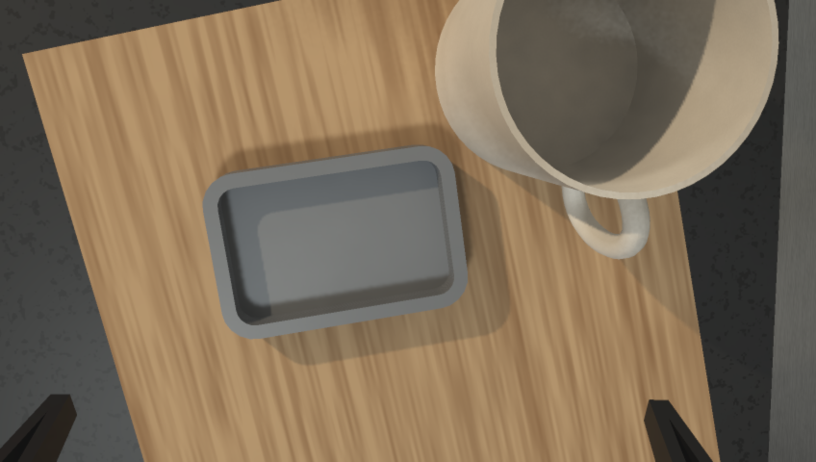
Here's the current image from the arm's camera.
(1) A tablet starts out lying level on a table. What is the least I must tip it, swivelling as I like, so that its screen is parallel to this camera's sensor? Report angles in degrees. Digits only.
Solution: 11
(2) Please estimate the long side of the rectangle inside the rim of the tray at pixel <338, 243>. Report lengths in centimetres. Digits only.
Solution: 10.0
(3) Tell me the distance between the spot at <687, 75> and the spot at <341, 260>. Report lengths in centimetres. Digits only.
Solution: 17.2
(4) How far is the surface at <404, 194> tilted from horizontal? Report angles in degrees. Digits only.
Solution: 0
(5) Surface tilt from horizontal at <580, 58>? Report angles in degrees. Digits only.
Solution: 0
